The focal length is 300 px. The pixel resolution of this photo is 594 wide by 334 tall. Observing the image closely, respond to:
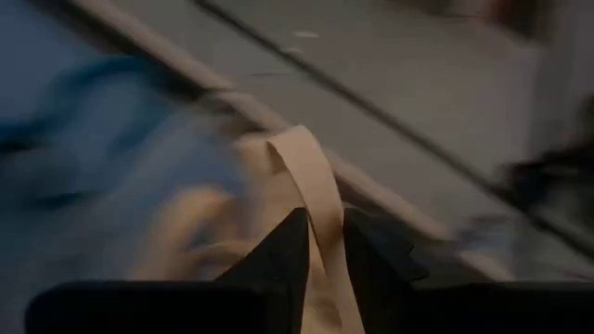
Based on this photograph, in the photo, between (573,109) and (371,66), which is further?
(573,109)

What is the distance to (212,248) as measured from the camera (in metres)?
0.192

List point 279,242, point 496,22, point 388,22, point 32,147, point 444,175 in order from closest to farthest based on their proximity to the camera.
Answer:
point 279,242
point 32,147
point 444,175
point 388,22
point 496,22

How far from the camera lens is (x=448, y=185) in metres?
1.428

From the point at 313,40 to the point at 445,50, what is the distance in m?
0.906

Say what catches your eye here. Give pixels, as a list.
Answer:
- tan band (307, 167)

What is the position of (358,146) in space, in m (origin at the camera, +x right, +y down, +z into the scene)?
(0.273, -0.103, 1.408)

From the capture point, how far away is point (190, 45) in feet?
4.746

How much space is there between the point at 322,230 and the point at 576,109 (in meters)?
2.661

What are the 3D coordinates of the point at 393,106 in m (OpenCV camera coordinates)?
(0.492, -0.326, 1.583)

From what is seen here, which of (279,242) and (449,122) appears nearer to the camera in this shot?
(279,242)

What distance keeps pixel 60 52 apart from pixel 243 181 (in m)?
0.195

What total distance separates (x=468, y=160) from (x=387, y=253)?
1.684 meters

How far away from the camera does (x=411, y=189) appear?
1.366 m

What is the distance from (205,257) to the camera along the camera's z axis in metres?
0.187

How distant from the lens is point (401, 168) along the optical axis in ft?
4.615

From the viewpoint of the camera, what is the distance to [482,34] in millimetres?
2148

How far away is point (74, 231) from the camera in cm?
19.5
